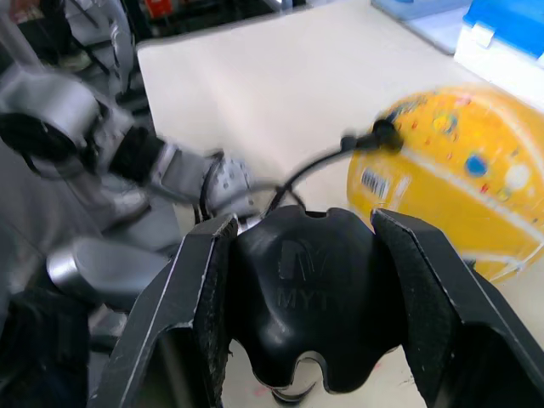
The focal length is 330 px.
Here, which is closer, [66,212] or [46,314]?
[46,314]

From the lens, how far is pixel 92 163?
31.9 cm

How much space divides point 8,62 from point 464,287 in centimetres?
38.3

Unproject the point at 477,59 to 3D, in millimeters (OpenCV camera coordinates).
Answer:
(330, -229, 535)

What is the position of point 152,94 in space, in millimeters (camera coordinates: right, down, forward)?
(-221, -193, 603)

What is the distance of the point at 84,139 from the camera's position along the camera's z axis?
0.31 metres

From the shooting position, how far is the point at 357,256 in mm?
81

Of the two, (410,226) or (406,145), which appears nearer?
(410,226)

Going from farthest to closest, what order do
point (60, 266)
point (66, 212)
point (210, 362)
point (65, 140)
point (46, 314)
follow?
point (66, 212) > point (60, 266) > point (46, 314) > point (65, 140) > point (210, 362)

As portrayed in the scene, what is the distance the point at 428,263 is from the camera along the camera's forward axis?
0.07 metres

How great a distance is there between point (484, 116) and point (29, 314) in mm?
460

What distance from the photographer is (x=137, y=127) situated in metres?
0.33

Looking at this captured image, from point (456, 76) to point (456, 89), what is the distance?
35.3 centimetres

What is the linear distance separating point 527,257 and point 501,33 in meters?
0.41

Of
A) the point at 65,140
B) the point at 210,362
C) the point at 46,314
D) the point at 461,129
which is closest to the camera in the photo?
the point at 210,362

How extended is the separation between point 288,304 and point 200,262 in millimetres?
22

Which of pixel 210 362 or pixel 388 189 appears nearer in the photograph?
pixel 210 362

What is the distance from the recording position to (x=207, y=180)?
33.8cm

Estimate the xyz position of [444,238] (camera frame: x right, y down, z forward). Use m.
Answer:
(0.038, 0.008, 0.073)

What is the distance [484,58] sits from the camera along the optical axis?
523 mm

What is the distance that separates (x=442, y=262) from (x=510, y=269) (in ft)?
0.74

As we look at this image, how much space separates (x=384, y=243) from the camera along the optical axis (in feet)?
0.29

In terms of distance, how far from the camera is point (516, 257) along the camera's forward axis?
236 mm
